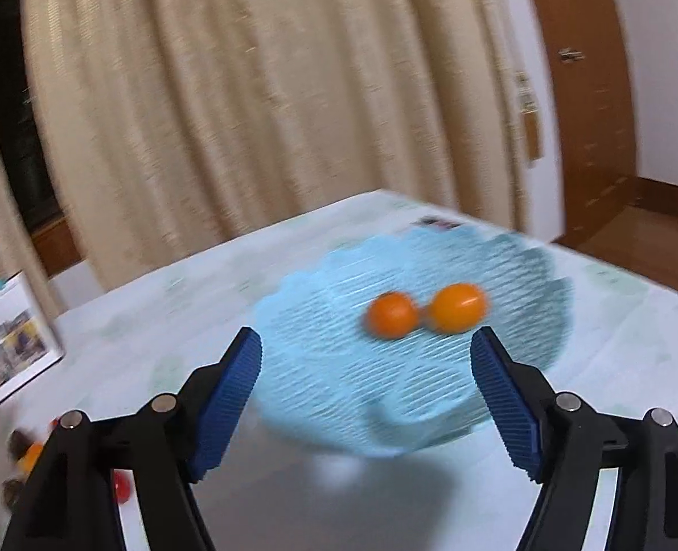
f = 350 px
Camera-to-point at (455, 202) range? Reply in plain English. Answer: The camera sees the point at (455, 202) at a depth of 89.9 centimetres.
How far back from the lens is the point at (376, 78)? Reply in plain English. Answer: Seen from the camera, the point at (376, 78) lies at a depth of 71.4 centimetres.
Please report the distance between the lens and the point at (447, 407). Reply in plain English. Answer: In camera coordinates, the point at (447, 407) has a depth of 19.4 centimetres.
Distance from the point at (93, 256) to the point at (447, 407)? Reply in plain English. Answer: distance from the point at (447, 407) to the point at (93, 256) is roughly 72.4 centimetres
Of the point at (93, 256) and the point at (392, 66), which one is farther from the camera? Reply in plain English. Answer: Between the point at (93, 256) and the point at (392, 66), the one that lies farther from the camera is the point at (392, 66).
